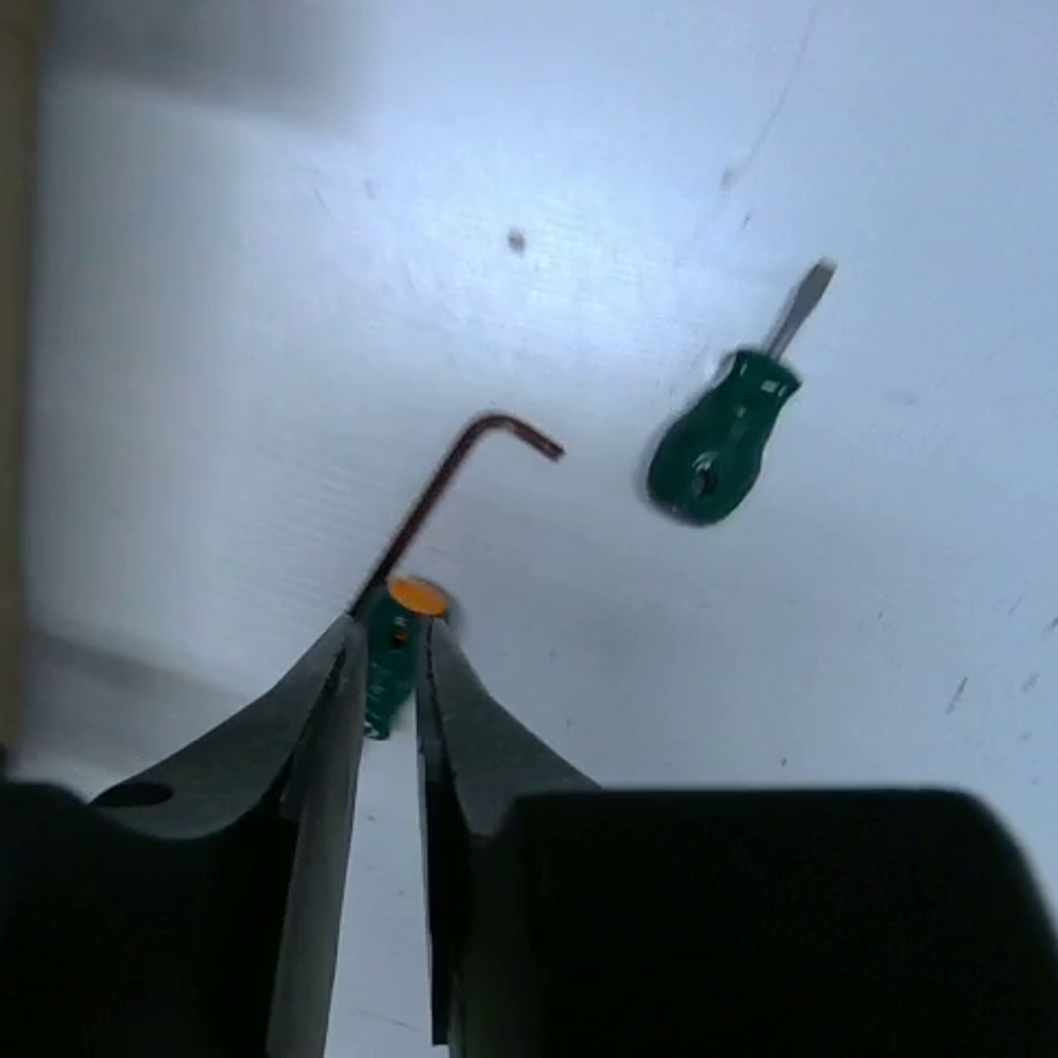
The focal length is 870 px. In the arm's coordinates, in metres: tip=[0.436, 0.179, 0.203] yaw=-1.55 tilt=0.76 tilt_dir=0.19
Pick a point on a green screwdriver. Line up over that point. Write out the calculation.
Green screwdriver: at (706, 463)
Going straight down, the gripper lands at: (485, 522)
Offset right in the image ~ 0.075 m
Offset up in the image ~ 0.024 m
Image right, in the arm's axes = (cos(yaw), sin(yaw)) = (cos(-1.55), sin(-1.55)) = (0.021, -1.000)
Image up, in the arm's axes = (-sin(yaw), cos(yaw)) = (1.000, 0.021)
Move = offset right * image right + offset up * image up = 0.075 * (0.021, -1.000) + 0.024 * (1.000, 0.021) = (0.026, -0.074) m
New position = tip + move = (0.436, 0.179) + (0.026, -0.074) = (0.462, 0.105) m
Length of the move = sqrt(0.026**2 + (-0.074)**2) = 0.078 m
Lined up to begin with (within 0.02 m)? 0.078 >= 0.02, so no
